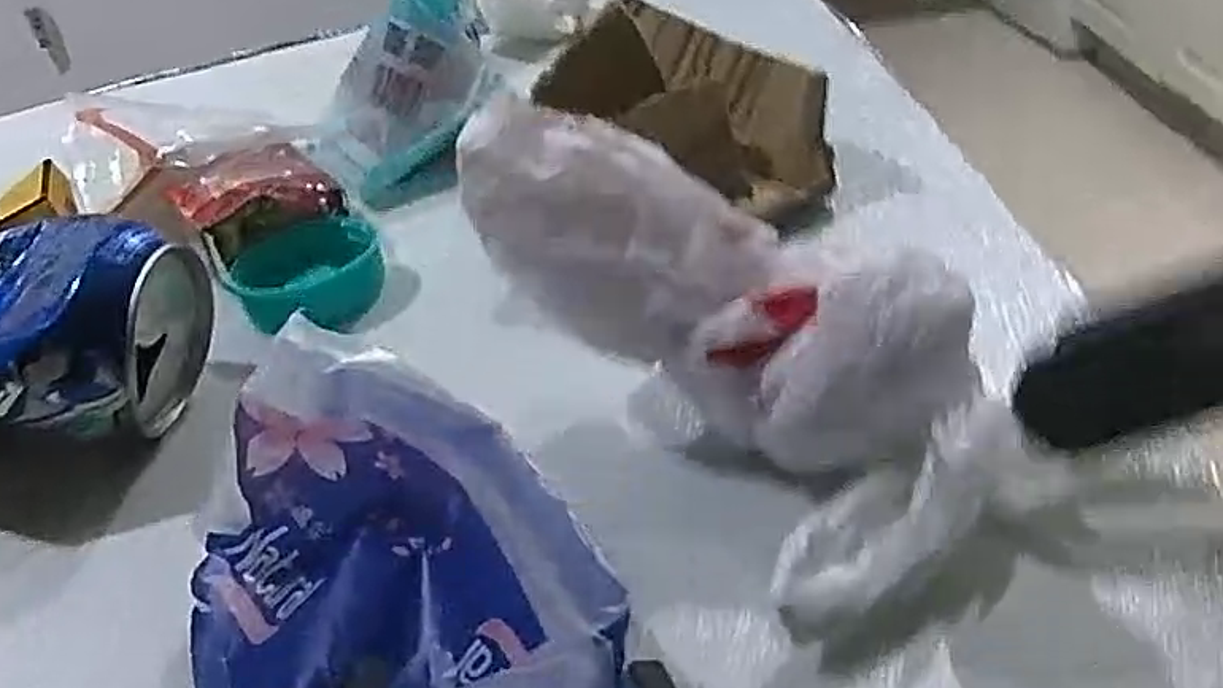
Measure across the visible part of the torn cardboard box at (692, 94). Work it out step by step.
Actual size ≈ 9.5 cm
Endpoints: (575, 35), (833, 166)
Apparent size = √((833 − 575)² + (166 − 35)²) = 289 px
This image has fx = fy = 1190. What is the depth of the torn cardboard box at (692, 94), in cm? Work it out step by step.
Depth = focal length × actual size ÷ apparent size = 1190 × 9.5 ÷ 289 = 39.1 cm
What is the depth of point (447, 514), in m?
0.142
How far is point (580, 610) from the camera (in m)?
0.139
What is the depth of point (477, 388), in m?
0.323
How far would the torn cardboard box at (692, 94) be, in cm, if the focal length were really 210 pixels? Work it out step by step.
Depth = focal length × actual size ÷ apparent size = 210 × 9.5 ÷ 289 = 6.9 cm
